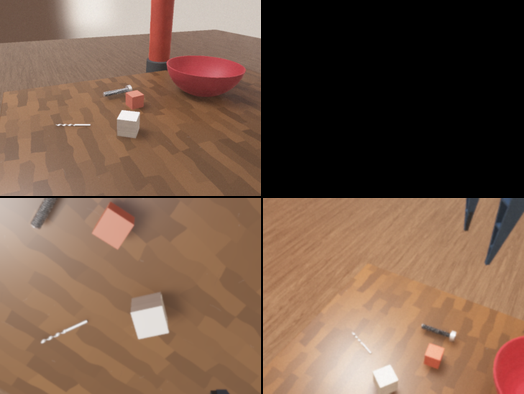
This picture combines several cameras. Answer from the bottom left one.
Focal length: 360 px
* **3D distance between the block at pixel (x=113, y=225) and the spot at pixel (x=70, y=358) (cm):** 19.4
* **depth to the block at pixel (x=113, y=225) (cm):** 35.6
* **camera depth of the spot at pixel (x=152, y=224) (cm):** 38.5
* **camera-to-spot at pixel (x=70, y=358) distance (cm):** 46.5
* **the spot at pixel (x=244, y=217) depth (cm):** 37.8
* **camera depth of the spot at pixel (x=8, y=262) (cm):** 41.0
